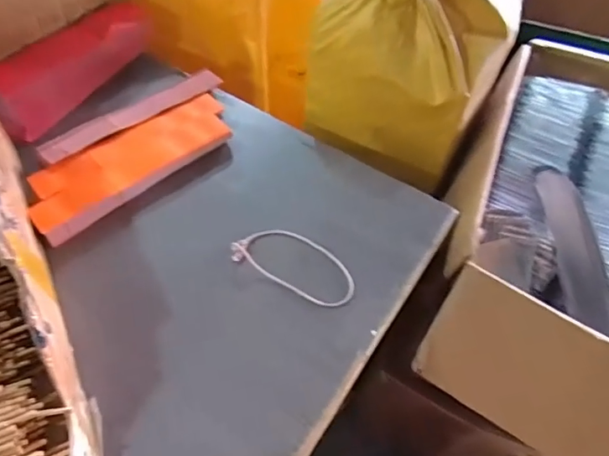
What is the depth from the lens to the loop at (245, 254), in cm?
55.8
